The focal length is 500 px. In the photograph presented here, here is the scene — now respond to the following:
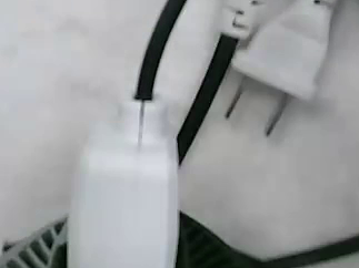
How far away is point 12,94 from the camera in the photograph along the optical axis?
0.16 m

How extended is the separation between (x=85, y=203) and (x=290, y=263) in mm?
90

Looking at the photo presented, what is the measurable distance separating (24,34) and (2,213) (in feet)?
0.21

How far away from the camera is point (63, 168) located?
16.5 centimetres

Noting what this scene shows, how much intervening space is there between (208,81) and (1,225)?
9.0cm

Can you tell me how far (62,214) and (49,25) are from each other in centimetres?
6.5

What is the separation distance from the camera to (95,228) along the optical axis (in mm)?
99

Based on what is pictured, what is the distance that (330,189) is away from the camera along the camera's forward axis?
0.16 meters

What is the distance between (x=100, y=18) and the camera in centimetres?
14.8

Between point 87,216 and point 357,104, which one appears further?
point 357,104

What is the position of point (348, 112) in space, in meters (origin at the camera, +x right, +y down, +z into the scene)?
(0.049, -0.006, 0.154)

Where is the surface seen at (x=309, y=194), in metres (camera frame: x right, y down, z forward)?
(0.041, 0.019, 0.163)

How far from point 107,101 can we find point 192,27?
3.5 centimetres

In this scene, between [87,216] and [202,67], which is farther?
[202,67]

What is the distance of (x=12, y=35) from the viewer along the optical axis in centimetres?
15.1

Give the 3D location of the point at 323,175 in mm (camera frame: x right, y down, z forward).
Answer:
(44, 13, 161)

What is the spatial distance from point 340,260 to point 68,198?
9.2cm

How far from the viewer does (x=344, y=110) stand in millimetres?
154

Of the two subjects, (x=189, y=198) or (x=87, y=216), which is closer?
(x=87, y=216)

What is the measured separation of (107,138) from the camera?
0.323 feet

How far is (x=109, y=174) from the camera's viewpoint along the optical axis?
9.7cm
